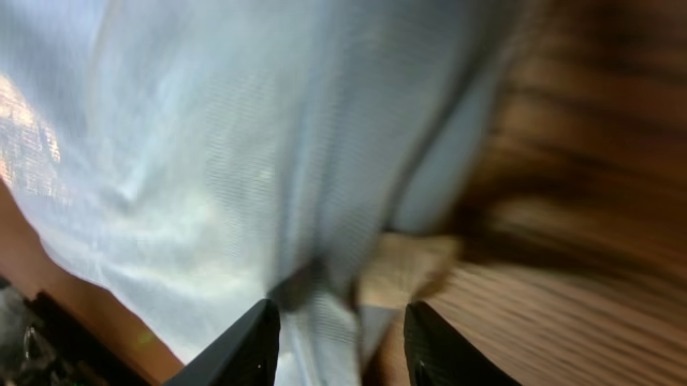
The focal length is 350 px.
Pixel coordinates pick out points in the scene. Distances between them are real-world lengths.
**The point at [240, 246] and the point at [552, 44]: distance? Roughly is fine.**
They're about 0.10m apart.

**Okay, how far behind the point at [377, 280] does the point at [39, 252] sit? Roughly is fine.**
0.23m farther.

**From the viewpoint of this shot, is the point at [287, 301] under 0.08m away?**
No.

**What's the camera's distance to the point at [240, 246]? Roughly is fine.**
Roughly 0.12m.

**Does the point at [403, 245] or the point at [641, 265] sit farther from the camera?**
My answer is the point at [403, 245].

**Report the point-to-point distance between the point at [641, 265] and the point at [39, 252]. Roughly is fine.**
It comes to 0.45m.

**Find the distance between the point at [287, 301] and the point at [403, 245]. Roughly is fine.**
About 0.05m.

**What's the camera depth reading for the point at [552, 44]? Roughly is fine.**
0.07m or so.

